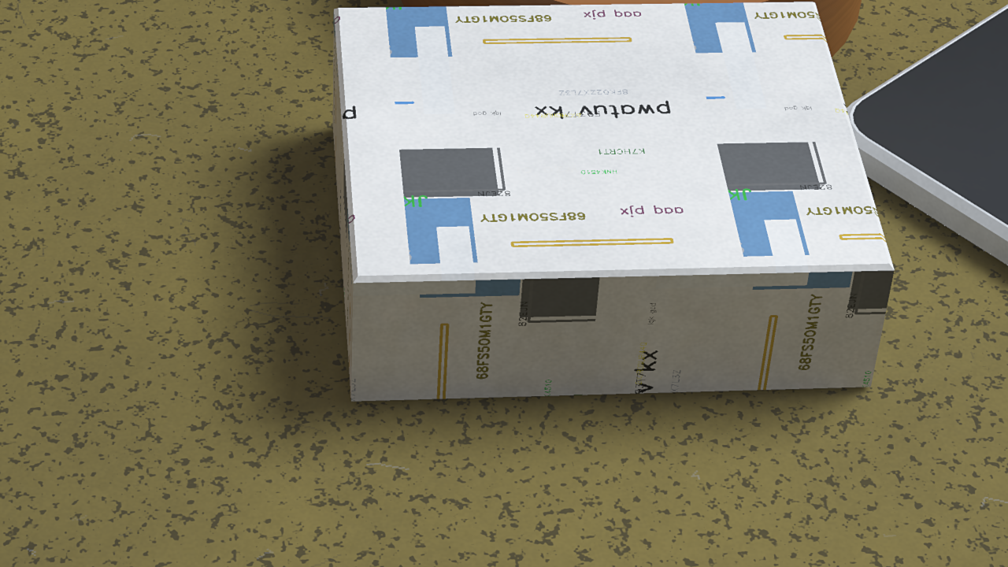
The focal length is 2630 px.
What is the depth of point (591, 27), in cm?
47.7
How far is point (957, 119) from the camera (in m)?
0.496
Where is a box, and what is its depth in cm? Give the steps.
Position in the image: (600, 202)
Edge pixels: (338, 204), (870, 190)
Span in pixels = √((870 − 338)² + (204 − 190)²) = 532 px
True span ≈ 9.1 cm
Depth = focal length × true span ÷ span in pixels = 2630 × 9.1 ÷ 532 = 45.0 cm
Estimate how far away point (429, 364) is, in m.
0.438
